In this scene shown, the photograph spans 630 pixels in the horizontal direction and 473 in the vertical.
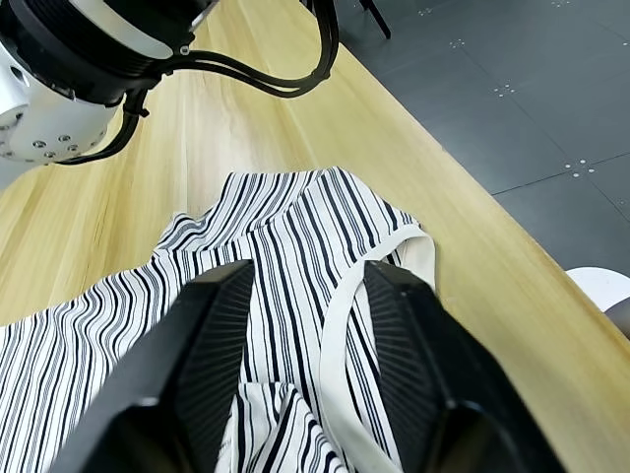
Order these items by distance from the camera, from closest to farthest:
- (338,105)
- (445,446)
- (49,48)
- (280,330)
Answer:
(445,446), (49,48), (280,330), (338,105)

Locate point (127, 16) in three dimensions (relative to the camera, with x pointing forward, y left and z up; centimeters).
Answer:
(13.4, 8.6, 10.7)

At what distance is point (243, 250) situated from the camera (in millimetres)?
249

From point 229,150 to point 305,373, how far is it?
0.285m

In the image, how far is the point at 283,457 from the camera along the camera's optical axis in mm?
157

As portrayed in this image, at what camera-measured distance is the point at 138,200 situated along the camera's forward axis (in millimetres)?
374

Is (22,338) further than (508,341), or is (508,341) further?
(22,338)

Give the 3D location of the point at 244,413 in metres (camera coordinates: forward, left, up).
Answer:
(0.177, 0.043, -0.095)

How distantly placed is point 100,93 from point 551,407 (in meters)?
0.275

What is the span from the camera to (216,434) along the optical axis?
0.069 m

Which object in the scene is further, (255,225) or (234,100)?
(234,100)

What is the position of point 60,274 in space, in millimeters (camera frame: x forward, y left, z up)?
(341, 294, -24)

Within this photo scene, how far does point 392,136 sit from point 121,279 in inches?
11.25

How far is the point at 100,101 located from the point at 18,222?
1.515ft

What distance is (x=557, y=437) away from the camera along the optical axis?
0.432ft

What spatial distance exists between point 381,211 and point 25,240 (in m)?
0.505

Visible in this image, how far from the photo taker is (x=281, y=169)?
30.1cm

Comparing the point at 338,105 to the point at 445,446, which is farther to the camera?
the point at 338,105

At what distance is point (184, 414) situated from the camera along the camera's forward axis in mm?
55

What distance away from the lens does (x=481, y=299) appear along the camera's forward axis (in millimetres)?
172

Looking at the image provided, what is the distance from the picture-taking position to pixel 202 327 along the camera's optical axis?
0.063 m

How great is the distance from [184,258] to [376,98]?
0.821ft

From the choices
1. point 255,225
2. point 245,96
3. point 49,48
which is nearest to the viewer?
point 49,48
